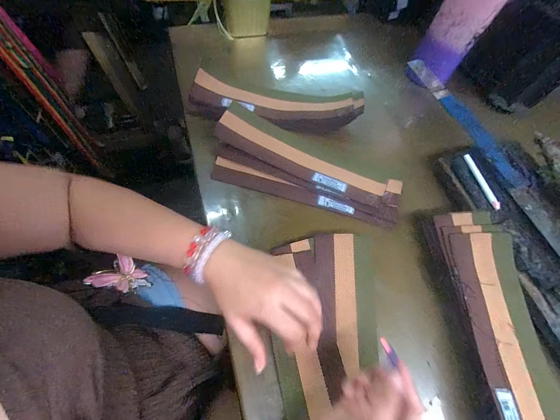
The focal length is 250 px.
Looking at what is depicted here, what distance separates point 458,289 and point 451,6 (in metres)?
0.477

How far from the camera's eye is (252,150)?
0.418 metres

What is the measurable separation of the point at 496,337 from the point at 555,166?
0.899 feet

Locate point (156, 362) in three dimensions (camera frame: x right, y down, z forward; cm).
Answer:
(-16.3, 20.0, 32.5)

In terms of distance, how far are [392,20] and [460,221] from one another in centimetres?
59.6

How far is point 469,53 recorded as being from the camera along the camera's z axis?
50.5cm

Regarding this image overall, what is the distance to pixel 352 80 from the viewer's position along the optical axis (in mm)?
819

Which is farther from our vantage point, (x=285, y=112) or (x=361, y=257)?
(x=285, y=112)

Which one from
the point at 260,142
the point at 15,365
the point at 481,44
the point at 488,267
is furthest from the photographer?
the point at 481,44

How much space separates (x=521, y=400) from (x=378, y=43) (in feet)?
2.644

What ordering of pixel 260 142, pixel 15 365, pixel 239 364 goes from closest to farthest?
pixel 15 365 → pixel 239 364 → pixel 260 142

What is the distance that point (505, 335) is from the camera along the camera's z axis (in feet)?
0.945

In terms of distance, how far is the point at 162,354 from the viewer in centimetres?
33.8

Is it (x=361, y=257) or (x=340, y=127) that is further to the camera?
(x=340, y=127)

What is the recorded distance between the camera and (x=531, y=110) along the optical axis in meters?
0.508

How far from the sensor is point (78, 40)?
63.5 centimetres

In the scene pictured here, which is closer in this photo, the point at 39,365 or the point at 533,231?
the point at 39,365

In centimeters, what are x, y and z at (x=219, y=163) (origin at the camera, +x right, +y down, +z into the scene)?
(-10.2, -7.8, 41.4)

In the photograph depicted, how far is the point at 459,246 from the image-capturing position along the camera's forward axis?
33.5cm

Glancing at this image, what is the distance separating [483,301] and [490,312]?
0.013 metres

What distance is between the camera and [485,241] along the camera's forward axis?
331 millimetres

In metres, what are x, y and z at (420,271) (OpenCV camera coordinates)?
(0.193, 0.085, 0.343)

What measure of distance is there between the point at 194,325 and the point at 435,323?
343 mm
